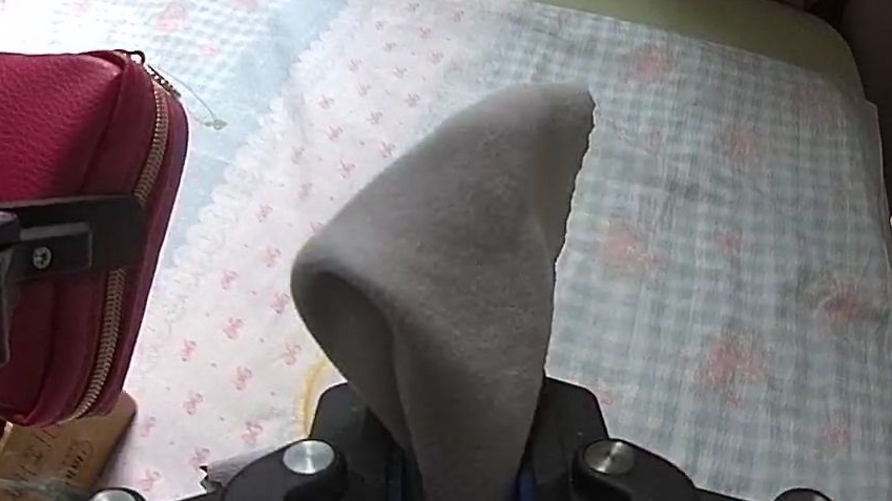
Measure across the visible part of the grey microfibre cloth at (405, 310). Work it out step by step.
Actual size ≈ 3.6 cm
Opposite edges: (290, 288), (550, 339)
Size in the image = √((550 - 290)² + (339 - 288)²) = 265 px
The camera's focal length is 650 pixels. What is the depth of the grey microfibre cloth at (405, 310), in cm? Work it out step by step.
Depth = focal length × actual size / size in the image = 650 × 3.6 / 265 = 8.8 cm
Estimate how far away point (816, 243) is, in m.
0.427
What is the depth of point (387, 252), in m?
0.082
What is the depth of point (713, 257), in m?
0.427
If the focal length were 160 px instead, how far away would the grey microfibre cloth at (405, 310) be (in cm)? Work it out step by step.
Depth = focal length × actual size / size in the image = 160 × 3.6 / 265 = 2.2 cm
